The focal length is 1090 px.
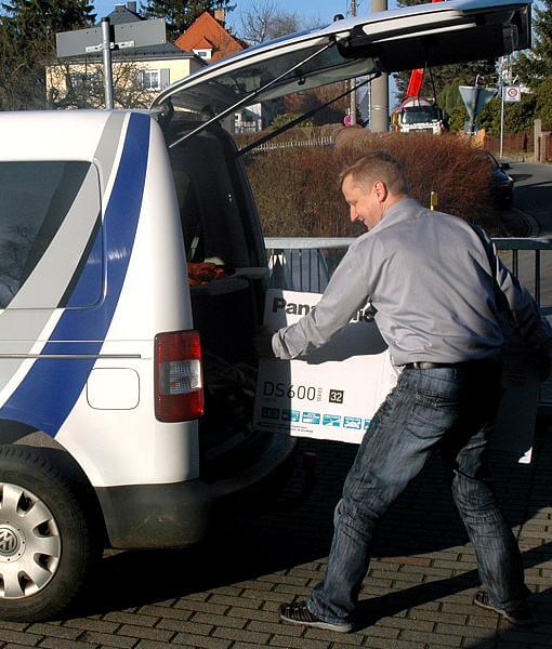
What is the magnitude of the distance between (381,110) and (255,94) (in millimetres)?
12577

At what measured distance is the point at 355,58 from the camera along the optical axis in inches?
192

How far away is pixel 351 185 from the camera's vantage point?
443 centimetres

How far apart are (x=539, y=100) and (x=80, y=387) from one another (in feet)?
228

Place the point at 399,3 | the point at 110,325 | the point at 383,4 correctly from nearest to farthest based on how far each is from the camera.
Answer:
1. the point at 110,325
2. the point at 383,4
3. the point at 399,3

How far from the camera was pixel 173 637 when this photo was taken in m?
4.46

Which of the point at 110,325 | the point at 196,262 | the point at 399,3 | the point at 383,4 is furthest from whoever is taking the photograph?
the point at 399,3

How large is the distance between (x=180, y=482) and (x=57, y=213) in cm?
118

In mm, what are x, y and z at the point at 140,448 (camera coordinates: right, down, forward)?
(-532, 486, 4270)

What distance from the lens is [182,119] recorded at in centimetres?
503

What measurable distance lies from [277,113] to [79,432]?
3.27 meters

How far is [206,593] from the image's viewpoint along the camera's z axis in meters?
4.94

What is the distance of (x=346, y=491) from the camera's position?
4.36m

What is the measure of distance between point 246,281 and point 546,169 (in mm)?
52279

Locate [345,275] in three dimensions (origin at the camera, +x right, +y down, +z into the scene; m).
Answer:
(0.27, -0.19, 4.27)

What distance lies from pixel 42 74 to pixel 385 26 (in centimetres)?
2479

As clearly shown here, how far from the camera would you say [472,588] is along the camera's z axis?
195 inches

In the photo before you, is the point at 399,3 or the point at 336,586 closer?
the point at 336,586

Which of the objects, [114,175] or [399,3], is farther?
[399,3]

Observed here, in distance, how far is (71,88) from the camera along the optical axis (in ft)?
65.9

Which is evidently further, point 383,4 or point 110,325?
point 383,4

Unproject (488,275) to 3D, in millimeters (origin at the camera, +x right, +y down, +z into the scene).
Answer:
(833, -193, 4266)

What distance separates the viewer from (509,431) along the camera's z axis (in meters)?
4.75
